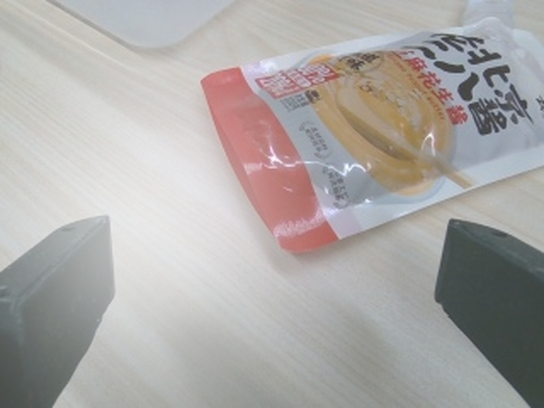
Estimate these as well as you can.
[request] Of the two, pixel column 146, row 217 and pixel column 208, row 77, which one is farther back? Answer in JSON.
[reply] {"value": "pixel column 208, row 77"}
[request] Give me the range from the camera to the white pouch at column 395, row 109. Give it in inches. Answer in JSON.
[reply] {"value_in": 6}
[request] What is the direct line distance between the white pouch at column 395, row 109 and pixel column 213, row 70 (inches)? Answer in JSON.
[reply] {"value_in": 3}
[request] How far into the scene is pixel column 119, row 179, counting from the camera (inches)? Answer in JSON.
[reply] {"value_in": 6}
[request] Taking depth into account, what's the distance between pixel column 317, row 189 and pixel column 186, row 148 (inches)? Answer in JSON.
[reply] {"value_in": 2}
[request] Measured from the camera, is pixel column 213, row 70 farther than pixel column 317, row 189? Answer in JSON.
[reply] {"value": true}
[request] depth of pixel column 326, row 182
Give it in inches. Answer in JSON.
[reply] {"value_in": 5}
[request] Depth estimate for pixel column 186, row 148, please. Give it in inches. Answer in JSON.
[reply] {"value_in": 6}
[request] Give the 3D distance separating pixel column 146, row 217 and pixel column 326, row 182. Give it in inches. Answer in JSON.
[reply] {"value_in": 3}
